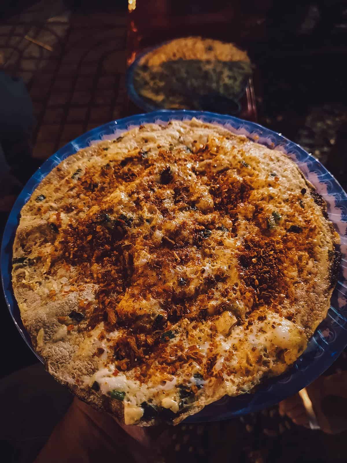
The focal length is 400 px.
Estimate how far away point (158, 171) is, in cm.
54.2
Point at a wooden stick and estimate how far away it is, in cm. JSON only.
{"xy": [39, 43], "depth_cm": 97.1}
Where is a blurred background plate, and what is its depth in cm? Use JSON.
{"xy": [212, 97], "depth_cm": 76.0}
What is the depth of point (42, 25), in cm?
100.5
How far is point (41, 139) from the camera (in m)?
0.802
